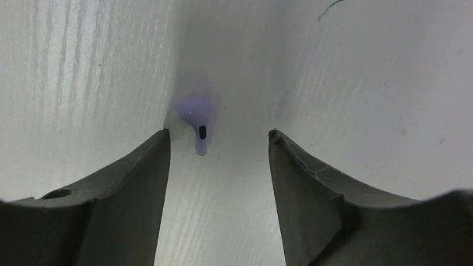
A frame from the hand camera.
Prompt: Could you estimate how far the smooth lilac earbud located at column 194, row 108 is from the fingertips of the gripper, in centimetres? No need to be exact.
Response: The fingertips are 2cm from the smooth lilac earbud located at column 194, row 108.

